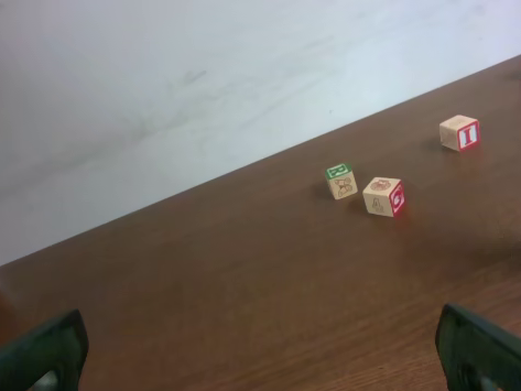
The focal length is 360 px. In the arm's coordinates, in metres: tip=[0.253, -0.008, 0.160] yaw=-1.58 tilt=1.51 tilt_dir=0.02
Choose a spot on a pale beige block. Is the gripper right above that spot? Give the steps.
Pale beige block: at (384, 192)
Spot straight below the gripper: below the image
Error right in the image ≈ 0.079 m
Error up in the image ≈ 0.257 m
Image right, in the arm's axes = (cos(yaw), sin(yaw)) = (cos(-1.58), sin(-1.58)) = (-0.009, -1.000)
Image up, in the arm's axes = (-sin(yaw), cos(yaw)) = (1.000, -0.009)
Move = error right × image right + error up × image up = 0.079 × (-0.009, -1.000) + 0.257 × (1.000, -0.009) = (0.256, -0.081) m
New position = tip + move = (0.253, -0.008) + (0.256, -0.081) = (0.509, -0.089) m
Length of the move = √(0.256² + (-0.081)²) = 0.269 m
Lined up (within 0.02 m)? 0.269 ≥ 0.02, so no
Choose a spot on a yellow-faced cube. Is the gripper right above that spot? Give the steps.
Yellow-faced cube: at (340, 175)
Spot straight below the gripper: below the image
Error right in the image ≈ 0.044 m
Error up in the image ≈ 0.317 m
Image right, in the arm's axes = (cos(yaw), sin(yaw)) = (cos(-1.58), sin(-1.58)) = (-0.009, -1.000)
Image up, in the arm's axes = (-sin(yaw), cos(yaw)) = (1.000, -0.009)
Move = error right × image right + error up × image up = 0.044 × (-0.009, -1.000) + 0.317 × (1.000, -0.009) = (0.317, -0.047) m
New position = tip + move = (0.253, -0.008) + (0.317, -0.047) = (0.570, -0.055) m
Length of the move = √(0.317² + (-0.047)²) = 0.320 m
Lined up (within 0.02 m)? 0.320 ≥ 0.02, so no
